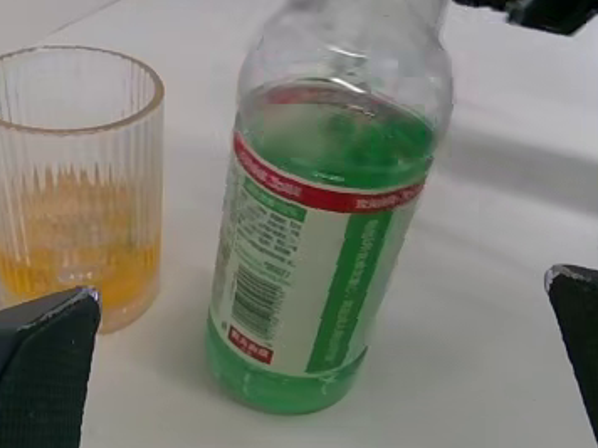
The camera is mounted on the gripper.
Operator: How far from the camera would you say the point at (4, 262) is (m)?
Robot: 0.251
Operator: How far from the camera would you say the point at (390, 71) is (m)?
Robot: 0.182
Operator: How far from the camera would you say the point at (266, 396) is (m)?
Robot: 0.245
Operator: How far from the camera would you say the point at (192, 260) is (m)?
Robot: 0.318
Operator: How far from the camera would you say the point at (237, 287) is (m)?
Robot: 0.222
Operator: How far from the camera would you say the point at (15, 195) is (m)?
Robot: 0.228
